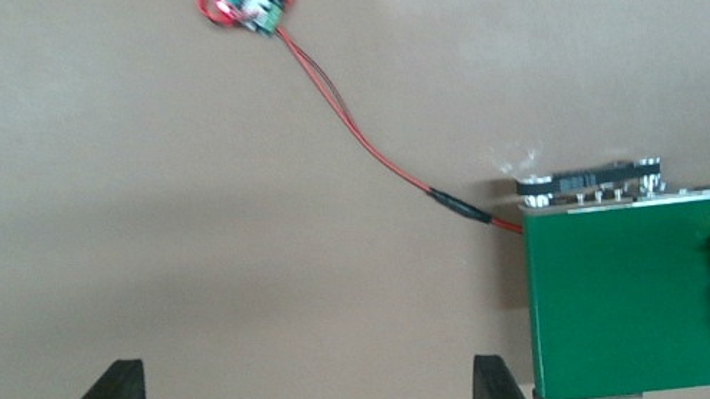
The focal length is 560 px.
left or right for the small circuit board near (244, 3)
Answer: Left.
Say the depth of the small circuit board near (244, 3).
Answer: Roughly 45.6cm.
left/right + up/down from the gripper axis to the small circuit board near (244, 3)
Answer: 7.5cm to the left; 16.4cm up.
